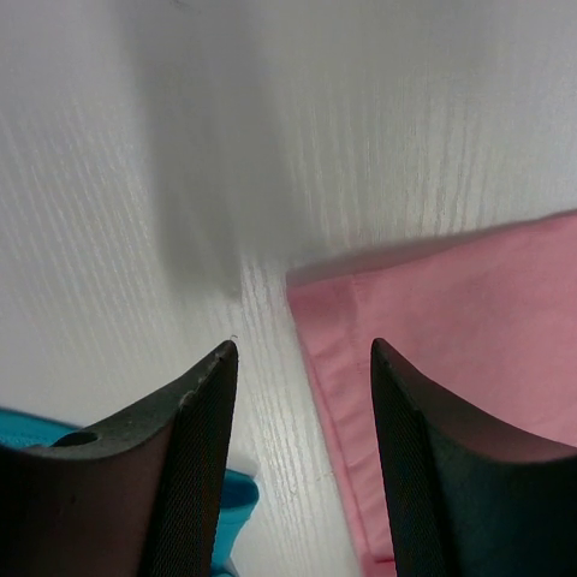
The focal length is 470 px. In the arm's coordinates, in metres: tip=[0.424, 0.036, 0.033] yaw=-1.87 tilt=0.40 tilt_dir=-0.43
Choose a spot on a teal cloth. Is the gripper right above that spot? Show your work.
Teal cloth: at (11, 429)
Spot straight below the gripper: (296, 312)
Offset right in the image: about -0.113 m
Offset up in the image: about -0.047 m
Image right, in the arm's axes = (cos(yaw), sin(yaw)) = (cos(-1.87), sin(-1.87)) = (-0.295, -0.956)
Image up, in the arm's axes = (-sin(yaw), cos(yaw)) = (0.956, -0.295)
Move = offset right * image right + offset up * image up = -0.113 * (-0.295, -0.956) + (-0.047) * (0.956, -0.295) = (-0.012, 0.122) m
New position = tip + move = (0.424, 0.036) + (-0.012, 0.122) = (0.412, 0.158) m
Length of the move = sqrt((-0.012)^2 + 0.122^2) = 0.123 m
Lined up (within 0.02 m)? 0.123 >= 0.02, so no
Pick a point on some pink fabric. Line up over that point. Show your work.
Pink fabric: at (547, 321)
Spot straight below the gripper: (296, 312)
Offset right in the image: about 0.097 m
Offset up in the image: about -0.010 m
Image right, in the arm's axes = (cos(yaw), sin(yaw)) = (cos(-1.87), sin(-1.87)) = (-0.295, -0.956)
Image up, in the arm's axes = (-sin(yaw), cos(yaw)) = (0.956, -0.295)
Move = offset right * image right + offset up * image up = 0.097 * (-0.295, -0.956) + (-0.010) * (0.956, -0.295) = (-0.038, -0.090) m
New position = tip + move = (0.424, 0.036) + (-0.038, -0.090) = (0.386, -0.054) m
Length of the move = sqrt((-0.038)^2 + (-0.090)^2) = 0.098 m
Lined up before moving (within 0.02 m)? 0.098 >= 0.02, so no
